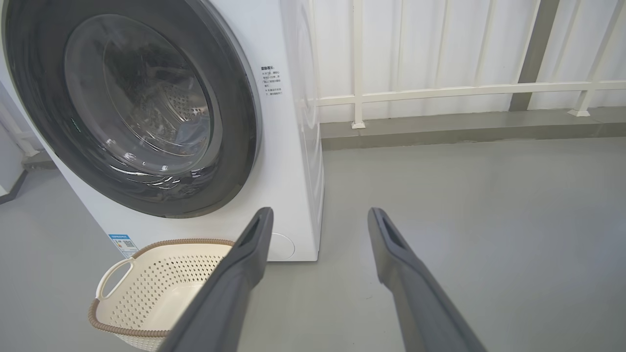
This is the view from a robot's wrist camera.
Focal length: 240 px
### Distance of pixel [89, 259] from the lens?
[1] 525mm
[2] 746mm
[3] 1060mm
[2]

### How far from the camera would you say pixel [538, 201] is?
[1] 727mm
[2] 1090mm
[1]

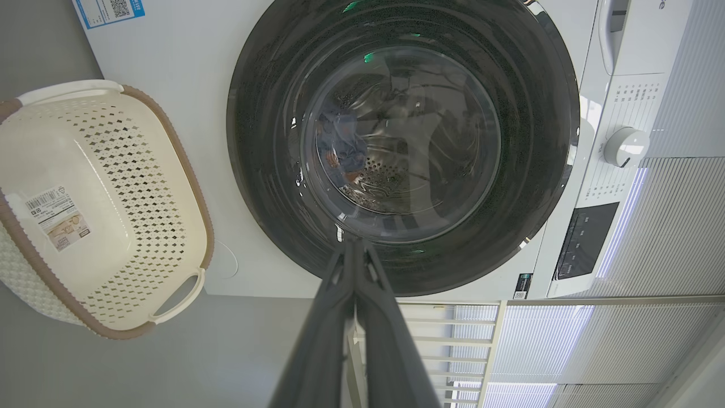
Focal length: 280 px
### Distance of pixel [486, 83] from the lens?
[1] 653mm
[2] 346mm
[2]

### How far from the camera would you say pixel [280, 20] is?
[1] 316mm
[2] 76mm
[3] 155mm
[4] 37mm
[1]

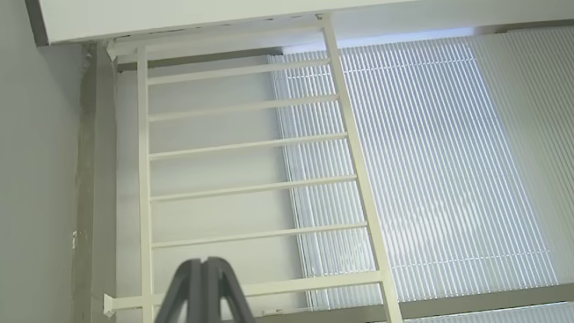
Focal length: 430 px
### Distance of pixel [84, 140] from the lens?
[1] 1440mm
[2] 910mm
[1]

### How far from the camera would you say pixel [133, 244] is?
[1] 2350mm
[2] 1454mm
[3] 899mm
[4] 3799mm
[2]

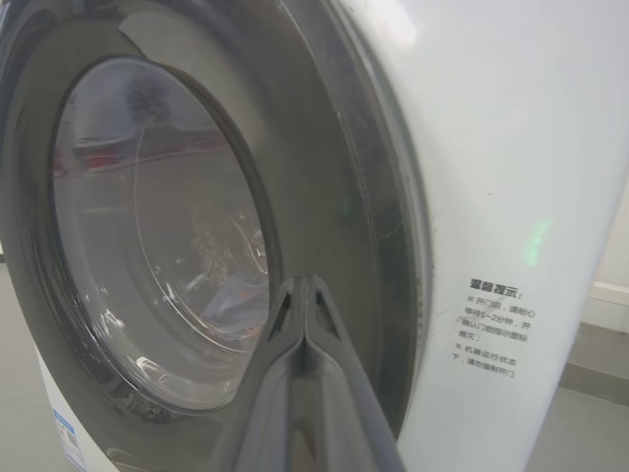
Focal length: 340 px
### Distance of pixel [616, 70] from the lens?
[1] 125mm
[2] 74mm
[1]

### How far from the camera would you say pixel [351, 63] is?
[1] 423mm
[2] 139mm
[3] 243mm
[2]

